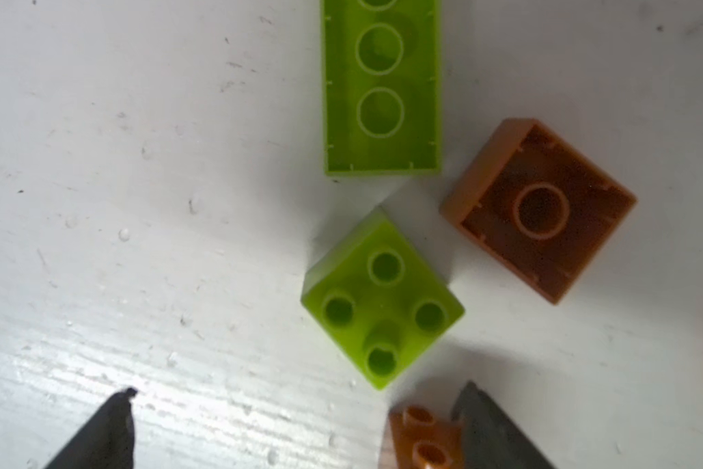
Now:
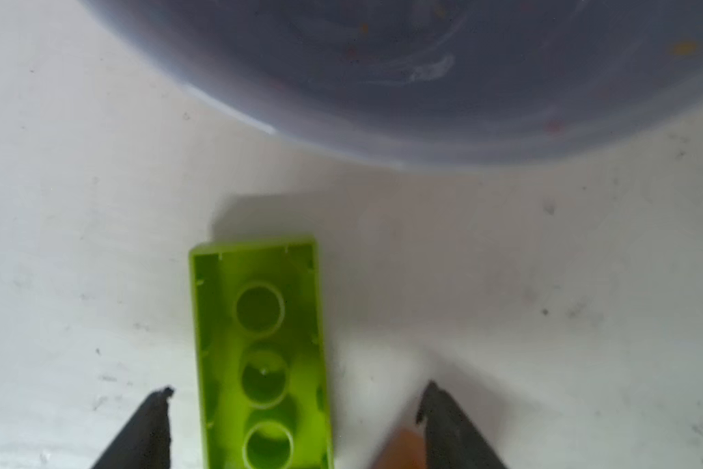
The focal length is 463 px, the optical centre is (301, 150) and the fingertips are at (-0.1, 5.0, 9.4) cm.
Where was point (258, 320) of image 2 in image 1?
out of view
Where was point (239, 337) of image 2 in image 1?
[357, 11]
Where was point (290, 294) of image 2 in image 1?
out of view
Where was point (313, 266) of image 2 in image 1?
out of view
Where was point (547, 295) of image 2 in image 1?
[663, 11]
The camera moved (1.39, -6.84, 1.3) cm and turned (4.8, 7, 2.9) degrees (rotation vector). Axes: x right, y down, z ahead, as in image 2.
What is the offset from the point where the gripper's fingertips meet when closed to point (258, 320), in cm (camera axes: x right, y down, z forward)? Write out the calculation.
In image 1: out of view, so can't triangulate
Estimated depth ~ 11.6 cm
Right of the camera ~ -1.1 cm
Down from the camera ~ 4.0 cm
Offset = (right, down, depth) - fingertips = (-1.1, 4.0, 11.6) - (-0.1, 5.0, 9.4) = (-1.0, -1.0, 2.2) cm
Between the fingers? no
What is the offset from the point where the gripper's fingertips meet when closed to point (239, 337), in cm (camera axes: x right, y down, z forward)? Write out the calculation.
In image 1: (357, 11)
Lens distortion: small
With the camera's turn undone = (357, 11) rotated by (-4.8, -7, -2.9) degrees = (294, 52)
Parallax in y = 52 - 337 = -285 px
Pixels from centre = 52 - 150 = -98 px
Depth = (focal length * move down - pixels from centre * move ahead) / parallax = (463 * (-6.84) - (-98) * 1.3) / (-285) = (-3166.92 - (-127.4)) / (-285) = -3039.52 / (-285) = 10.7 cm
Right of the camera ~ -1.4 cm
Down from the camera ~ 4.0 cm
Offset = (right, down, depth) - fingertips = (-1.4, 4.0, 10.7) - (-0.1, 5.0, 9.4) = (-1.3, -1.0, 1.3) cm
Between the fingers? no
